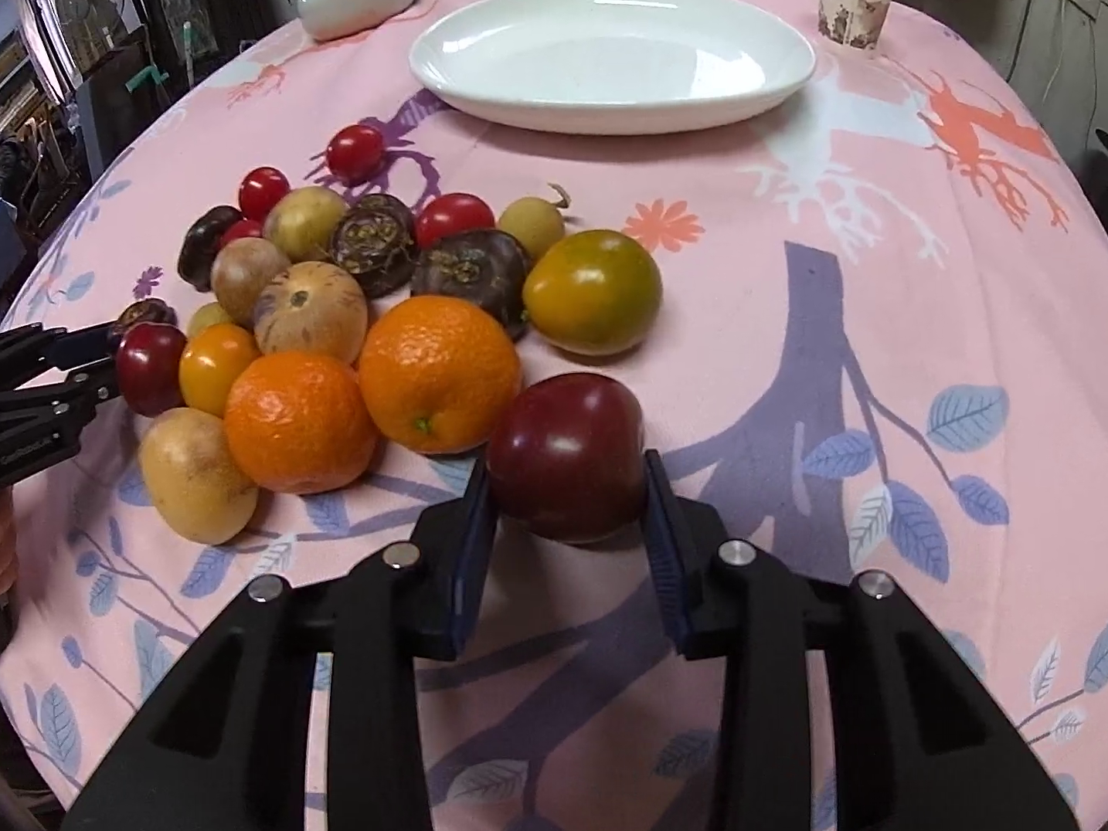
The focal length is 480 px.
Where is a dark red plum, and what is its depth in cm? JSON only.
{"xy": [566, 454], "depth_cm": 9.5}
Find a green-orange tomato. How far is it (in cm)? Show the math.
Location: (593, 291)
Opposite edges: (563, 351), (625, 234)
Size in the image = √((625 − 563)² + (351 − 234)²) = 132 px
Real size ≈ 3.9 cm
Depth = focal length × real size ÷ size in the image = 480 × 3.9 ÷ 132 = 14.2 cm
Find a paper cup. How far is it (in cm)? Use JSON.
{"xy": [855, 5], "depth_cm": 25.0}
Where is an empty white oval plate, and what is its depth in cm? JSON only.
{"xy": [613, 57], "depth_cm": 27.5}
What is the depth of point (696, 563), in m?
0.073
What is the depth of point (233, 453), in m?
0.112
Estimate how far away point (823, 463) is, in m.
0.127
